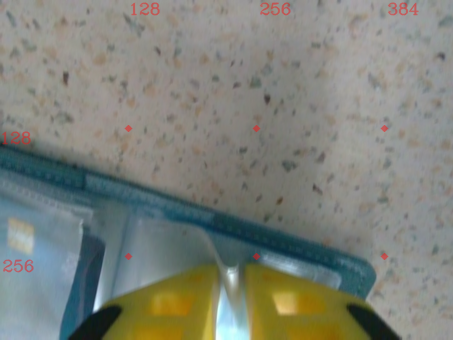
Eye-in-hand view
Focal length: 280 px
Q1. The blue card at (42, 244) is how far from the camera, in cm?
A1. 8.3 centimetres

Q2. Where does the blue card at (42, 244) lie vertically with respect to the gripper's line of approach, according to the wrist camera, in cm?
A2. Up by 1.6 centimetres

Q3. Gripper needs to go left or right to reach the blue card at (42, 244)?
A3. Left

